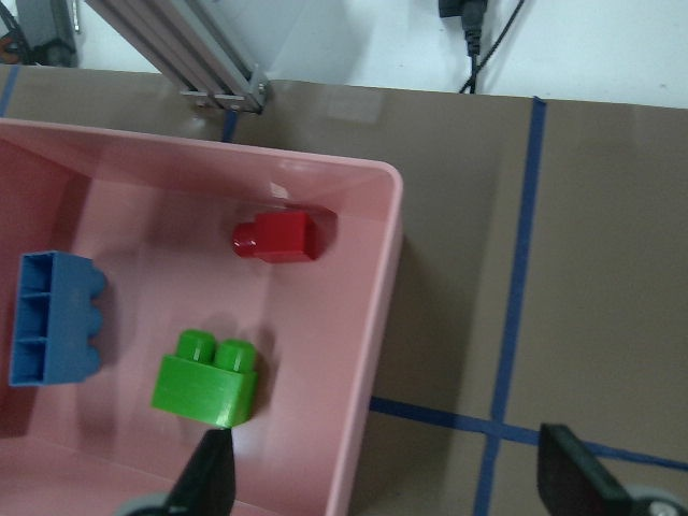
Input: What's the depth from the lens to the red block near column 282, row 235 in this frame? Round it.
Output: 36 centimeters
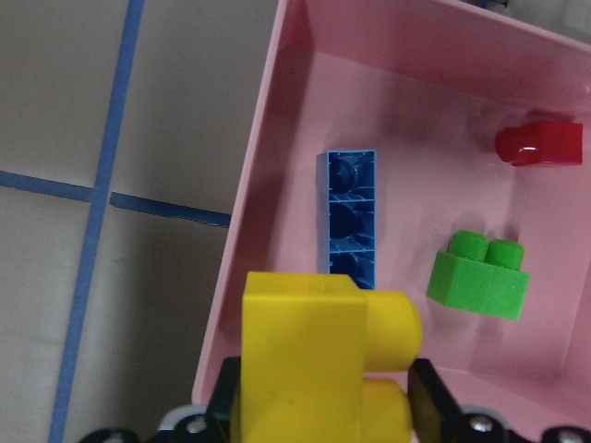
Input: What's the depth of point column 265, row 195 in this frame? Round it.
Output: 32 centimeters
